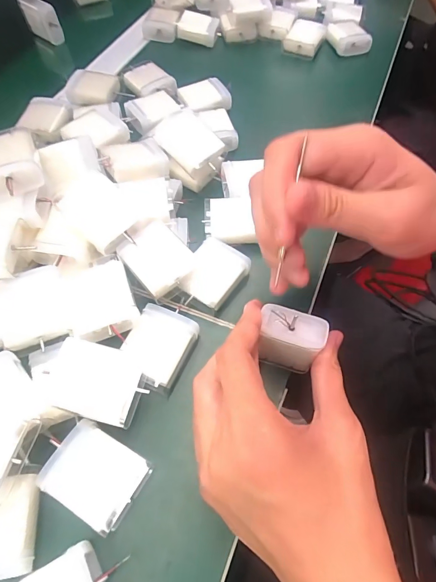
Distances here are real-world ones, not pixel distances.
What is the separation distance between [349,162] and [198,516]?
0.701 ft

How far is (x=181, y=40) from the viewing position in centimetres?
45.9

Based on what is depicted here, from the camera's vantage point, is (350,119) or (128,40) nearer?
(350,119)

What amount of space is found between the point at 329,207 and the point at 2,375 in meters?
0.205

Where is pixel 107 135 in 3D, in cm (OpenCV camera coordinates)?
(-10.1, -14.3, 33.4)

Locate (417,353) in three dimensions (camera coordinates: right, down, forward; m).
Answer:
(0.224, 0.070, 0.405)

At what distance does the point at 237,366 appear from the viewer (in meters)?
0.179

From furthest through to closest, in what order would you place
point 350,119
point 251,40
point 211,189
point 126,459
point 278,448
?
point 251,40 → point 350,119 → point 211,189 → point 126,459 → point 278,448

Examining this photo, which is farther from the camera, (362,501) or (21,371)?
(21,371)

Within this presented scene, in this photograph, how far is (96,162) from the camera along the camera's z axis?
0.289 m

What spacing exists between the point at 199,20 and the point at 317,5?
0.164 m

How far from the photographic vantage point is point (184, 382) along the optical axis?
248mm

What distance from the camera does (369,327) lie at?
0.455 meters

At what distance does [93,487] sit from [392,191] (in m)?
0.224

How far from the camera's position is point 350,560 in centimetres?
15.9

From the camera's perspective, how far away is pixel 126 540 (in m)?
0.202

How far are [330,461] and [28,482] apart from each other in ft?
0.533

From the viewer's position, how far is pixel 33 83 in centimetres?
109.5

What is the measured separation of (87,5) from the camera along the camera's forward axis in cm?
54.5

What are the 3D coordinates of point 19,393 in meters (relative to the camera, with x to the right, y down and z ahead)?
(-0.115, 0.060, 0.212)

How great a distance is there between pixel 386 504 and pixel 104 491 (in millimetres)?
272

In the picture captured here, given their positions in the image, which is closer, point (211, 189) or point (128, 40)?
point (211, 189)

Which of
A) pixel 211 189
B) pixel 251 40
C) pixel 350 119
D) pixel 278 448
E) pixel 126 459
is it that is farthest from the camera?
pixel 251 40
